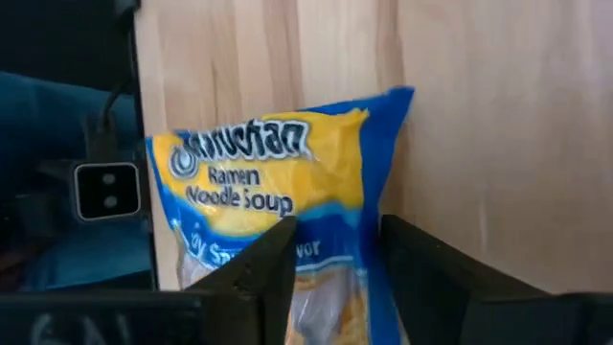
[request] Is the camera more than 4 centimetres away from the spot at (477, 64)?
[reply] yes
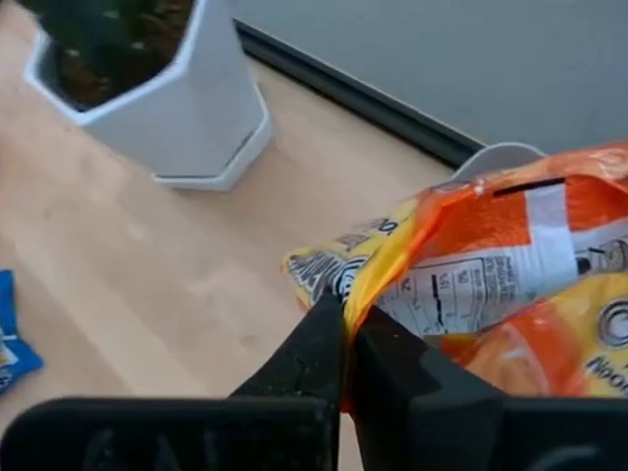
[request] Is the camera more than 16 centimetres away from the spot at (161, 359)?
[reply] yes
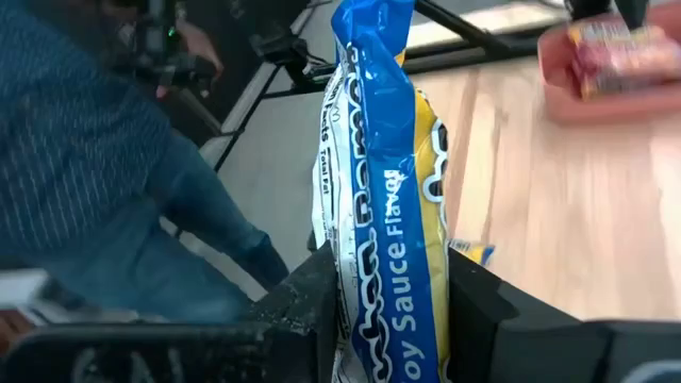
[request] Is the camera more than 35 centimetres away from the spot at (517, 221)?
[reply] yes
